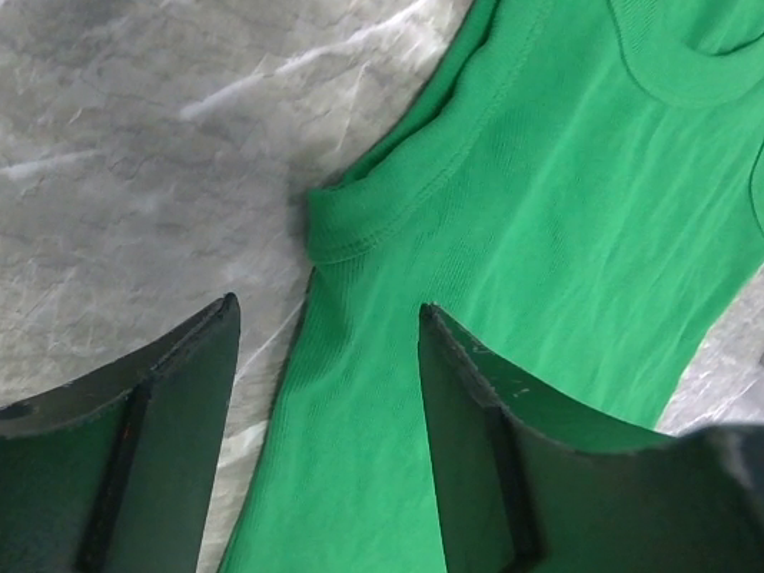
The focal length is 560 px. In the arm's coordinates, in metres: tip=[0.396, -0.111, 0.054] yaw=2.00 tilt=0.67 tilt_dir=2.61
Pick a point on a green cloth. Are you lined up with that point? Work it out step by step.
Green cloth: pixel (573, 192)
Spot straight below the gripper: (263, 248)
Offset right in the image ≈ 0.144 m
Offset up in the image ≈ -0.011 m, after correcting for the viewing angle (in raw pixels, the point is above the landing spot)
Image right, in the arm's axes = (cos(yaw), sin(yaw)) = (cos(2.00), sin(2.00)) = (-0.416, 0.909)
Image up, in the arm's axes = (-sin(yaw), cos(yaw)) = (-0.909, -0.416)
Move = offset right · image right + offset up · image up = 0.144 · (-0.416, 0.909) + (-0.011) · (-0.909, -0.416) = (-0.050, 0.135) m
Goal = tip + move = (0.396, -0.111) + (-0.050, 0.135) = (0.346, 0.024) m
Distance to move = √((-0.050)² + 0.135²) = 0.144 m
Lined up (within 0.02 m)? 0.144 ≥ 0.02, so no
